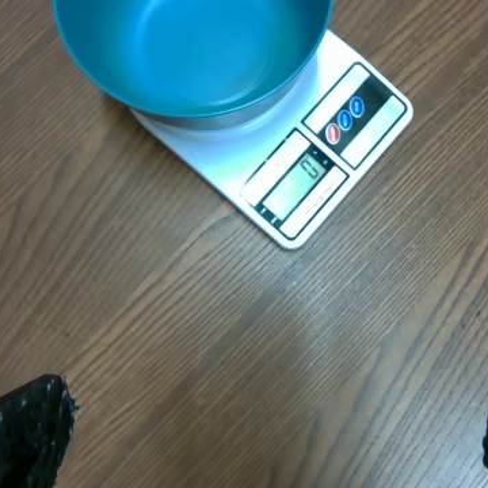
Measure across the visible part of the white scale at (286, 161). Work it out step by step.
Real size ~ 15.2 cm
Edges: (213, 185), (341, 39)
Apparent size = sqrt((341 - 213)**2 + (185 - 39)**2) = 194 px
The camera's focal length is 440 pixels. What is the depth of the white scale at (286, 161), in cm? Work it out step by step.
Distance = focal length * real size / apparent size = 440 * 15.2 / 194 = 34.5 cm
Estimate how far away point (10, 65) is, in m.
0.360
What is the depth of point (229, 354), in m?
0.332
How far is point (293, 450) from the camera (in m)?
0.323
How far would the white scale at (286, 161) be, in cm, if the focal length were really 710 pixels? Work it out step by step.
Distance = focal length * real size / apparent size = 710 * 15.2 / 194 = 55.6 cm
